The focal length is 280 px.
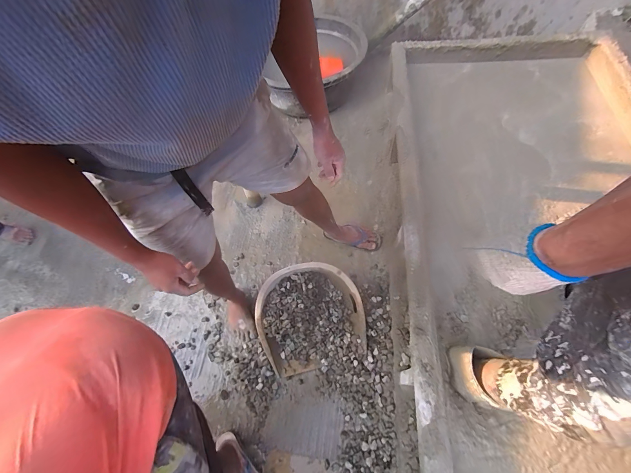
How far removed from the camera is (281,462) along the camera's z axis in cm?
97.9

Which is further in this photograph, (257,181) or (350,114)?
(350,114)

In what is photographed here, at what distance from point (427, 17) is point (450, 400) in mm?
1959

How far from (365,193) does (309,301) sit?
624 mm

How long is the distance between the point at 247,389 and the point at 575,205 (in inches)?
53.71

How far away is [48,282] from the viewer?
135.7 cm

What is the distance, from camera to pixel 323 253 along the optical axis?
131.5 centimetres

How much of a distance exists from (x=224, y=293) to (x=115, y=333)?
0.61 metres

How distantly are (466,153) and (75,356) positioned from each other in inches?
53.11

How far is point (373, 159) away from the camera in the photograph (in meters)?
1.48

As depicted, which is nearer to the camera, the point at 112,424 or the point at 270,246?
the point at 112,424

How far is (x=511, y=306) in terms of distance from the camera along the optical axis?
2.951 feet

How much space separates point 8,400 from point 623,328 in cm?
80.5

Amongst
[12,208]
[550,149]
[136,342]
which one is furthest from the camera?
[12,208]

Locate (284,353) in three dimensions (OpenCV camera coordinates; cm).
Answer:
(-12.4, 46.6, 112.3)

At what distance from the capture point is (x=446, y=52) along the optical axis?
4.443ft

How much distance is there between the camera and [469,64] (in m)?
1.33

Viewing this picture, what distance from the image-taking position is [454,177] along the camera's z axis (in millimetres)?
1117

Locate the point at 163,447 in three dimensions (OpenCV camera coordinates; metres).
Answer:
(-0.274, 0.380, 0.509)

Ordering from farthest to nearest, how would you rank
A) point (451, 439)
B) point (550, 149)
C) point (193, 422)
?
point (550, 149), point (451, 439), point (193, 422)

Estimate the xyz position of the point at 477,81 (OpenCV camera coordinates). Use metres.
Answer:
(0.751, -0.720, 1.314)

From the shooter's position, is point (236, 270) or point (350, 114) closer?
point (236, 270)

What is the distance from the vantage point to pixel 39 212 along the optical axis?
0.41 m
